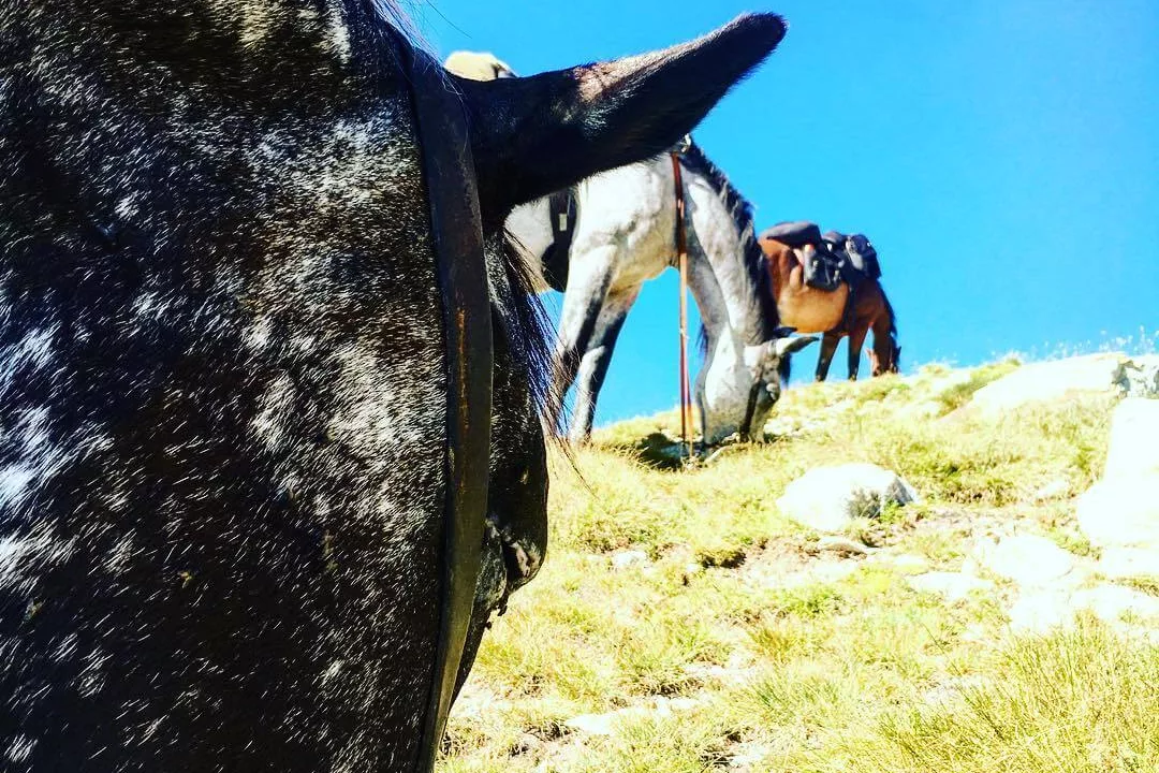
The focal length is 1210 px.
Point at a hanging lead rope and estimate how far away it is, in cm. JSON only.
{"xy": [683, 303], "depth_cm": 487.3}
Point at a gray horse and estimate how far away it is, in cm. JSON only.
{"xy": [641, 257], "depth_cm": 485.0}
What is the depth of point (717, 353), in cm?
480.9
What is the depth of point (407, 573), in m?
1.762
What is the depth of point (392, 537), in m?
1.757
